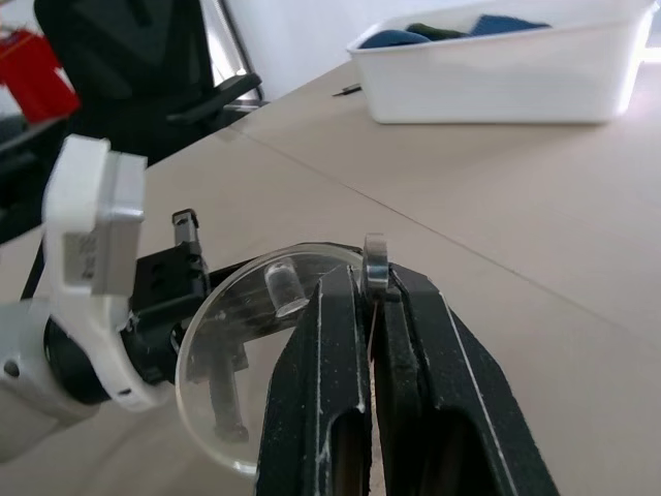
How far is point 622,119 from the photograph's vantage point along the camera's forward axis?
0.340 meters

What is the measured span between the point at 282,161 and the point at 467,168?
20.4cm

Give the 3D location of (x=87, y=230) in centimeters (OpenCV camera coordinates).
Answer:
(-7.4, -0.5, 12.6)

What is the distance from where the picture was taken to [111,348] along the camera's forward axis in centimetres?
16.0

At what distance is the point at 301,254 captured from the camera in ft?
0.454

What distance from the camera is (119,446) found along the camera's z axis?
0.220 metres

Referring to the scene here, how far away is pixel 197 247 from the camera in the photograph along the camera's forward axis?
0.192 m

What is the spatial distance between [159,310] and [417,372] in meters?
0.130

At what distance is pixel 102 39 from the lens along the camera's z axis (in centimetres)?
94.8

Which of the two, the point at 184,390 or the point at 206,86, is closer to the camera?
the point at 184,390

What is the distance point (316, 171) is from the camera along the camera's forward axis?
0.416 m

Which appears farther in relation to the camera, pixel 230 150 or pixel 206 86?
pixel 206 86

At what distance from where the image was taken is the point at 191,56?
926mm

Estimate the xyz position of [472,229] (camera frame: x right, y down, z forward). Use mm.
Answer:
(102, -12, 287)

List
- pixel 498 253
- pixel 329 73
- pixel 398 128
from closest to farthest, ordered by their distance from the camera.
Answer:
1. pixel 498 253
2. pixel 398 128
3. pixel 329 73

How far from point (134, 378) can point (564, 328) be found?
0.207 meters

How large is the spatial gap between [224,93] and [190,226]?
0.756m

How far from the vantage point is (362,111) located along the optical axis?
0.505 meters

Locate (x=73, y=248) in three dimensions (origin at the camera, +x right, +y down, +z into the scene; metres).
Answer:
(-0.080, 0.001, 0.128)

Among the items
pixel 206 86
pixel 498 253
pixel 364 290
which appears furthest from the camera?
pixel 206 86

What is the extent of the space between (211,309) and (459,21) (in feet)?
1.427

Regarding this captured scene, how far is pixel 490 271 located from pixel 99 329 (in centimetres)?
21.3

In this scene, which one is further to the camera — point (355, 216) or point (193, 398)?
point (355, 216)
